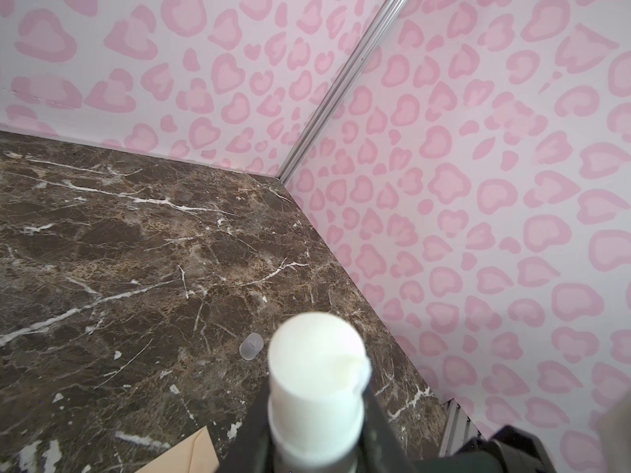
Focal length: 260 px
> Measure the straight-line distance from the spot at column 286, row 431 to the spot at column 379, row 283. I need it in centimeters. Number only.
68
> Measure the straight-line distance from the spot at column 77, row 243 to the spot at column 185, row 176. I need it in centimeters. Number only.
25
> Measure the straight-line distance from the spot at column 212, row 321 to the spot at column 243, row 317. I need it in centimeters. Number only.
5
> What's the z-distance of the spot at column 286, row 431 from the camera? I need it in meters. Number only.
0.06
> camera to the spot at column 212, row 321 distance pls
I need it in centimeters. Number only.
37
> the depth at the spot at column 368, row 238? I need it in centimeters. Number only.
73
